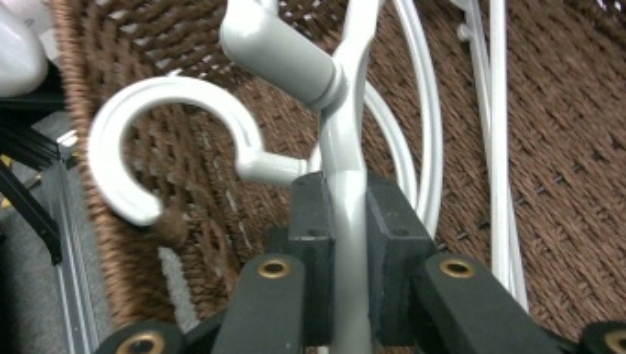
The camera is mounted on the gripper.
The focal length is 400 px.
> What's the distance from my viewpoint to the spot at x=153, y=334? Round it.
Close to 6 cm.
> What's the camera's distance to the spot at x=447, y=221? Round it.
Around 21 cm.
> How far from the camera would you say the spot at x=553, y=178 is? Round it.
21 cm or so.
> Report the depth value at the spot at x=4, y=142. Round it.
Roughly 110 cm from the viewpoint.
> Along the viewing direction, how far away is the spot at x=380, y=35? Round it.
Maybe 26 cm.
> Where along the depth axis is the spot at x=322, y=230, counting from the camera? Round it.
The depth is 8 cm.
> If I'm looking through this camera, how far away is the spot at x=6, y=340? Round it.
100 cm, roughly.
